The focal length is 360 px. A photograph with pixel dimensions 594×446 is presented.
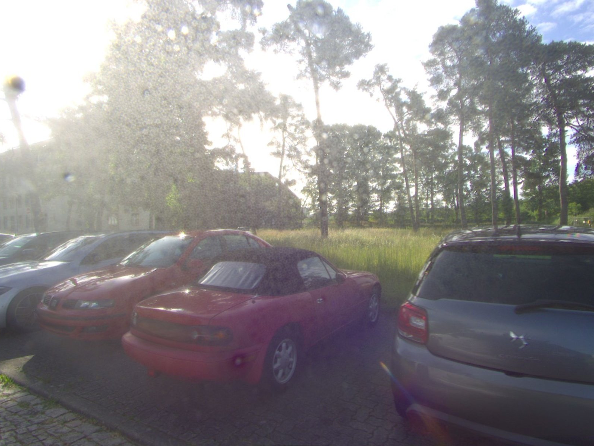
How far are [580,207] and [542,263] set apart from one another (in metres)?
88.1

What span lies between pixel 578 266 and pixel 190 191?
15063 mm

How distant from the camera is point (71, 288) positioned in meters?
4.67

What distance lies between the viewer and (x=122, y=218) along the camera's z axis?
64266 mm

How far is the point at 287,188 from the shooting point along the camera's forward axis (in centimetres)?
5852

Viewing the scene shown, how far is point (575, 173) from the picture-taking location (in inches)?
1497

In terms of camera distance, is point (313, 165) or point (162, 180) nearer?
point (162, 180)

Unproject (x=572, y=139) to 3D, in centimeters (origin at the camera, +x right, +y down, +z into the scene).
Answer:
(2928, -850, 3930)

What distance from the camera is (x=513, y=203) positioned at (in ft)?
143

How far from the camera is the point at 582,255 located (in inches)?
88.3

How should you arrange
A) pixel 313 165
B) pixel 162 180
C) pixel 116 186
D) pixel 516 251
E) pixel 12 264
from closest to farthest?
pixel 516 251 → pixel 12 264 → pixel 162 180 → pixel 116 186 → pixel 313 165

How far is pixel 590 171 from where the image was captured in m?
37.8

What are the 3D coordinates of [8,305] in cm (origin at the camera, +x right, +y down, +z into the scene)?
(-419, 116, 522)

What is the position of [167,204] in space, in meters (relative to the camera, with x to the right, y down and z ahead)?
(-10.70, -1.42, 29.85)

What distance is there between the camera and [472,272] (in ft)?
8.06

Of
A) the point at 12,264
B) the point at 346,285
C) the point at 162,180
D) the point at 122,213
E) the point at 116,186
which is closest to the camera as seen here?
the point at 346,285

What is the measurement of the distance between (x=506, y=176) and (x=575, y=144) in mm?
7333

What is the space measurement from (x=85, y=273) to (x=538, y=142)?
4801 cm

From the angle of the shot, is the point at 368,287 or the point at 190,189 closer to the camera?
the point at 368,287

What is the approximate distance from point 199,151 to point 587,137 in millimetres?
40323

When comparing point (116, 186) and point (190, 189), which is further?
point (116, 186)

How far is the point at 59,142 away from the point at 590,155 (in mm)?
50003

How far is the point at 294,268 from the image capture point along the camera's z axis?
3.88m
